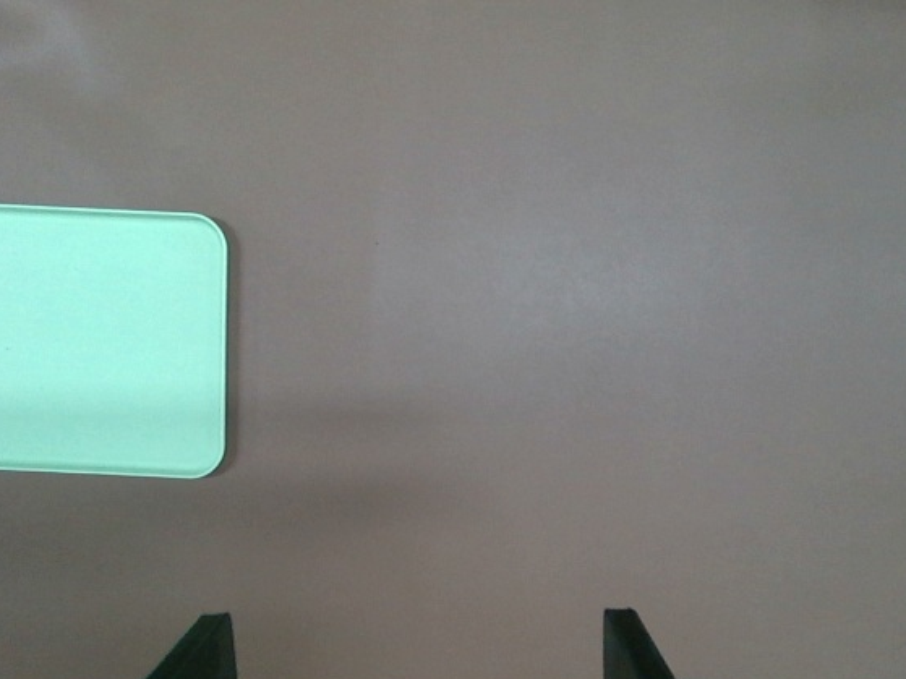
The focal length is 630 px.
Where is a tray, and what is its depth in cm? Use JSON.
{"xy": [85, 315], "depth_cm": 62.8}
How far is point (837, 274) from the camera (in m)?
0.628
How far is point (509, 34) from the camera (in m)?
0.606
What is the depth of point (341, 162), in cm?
61.7
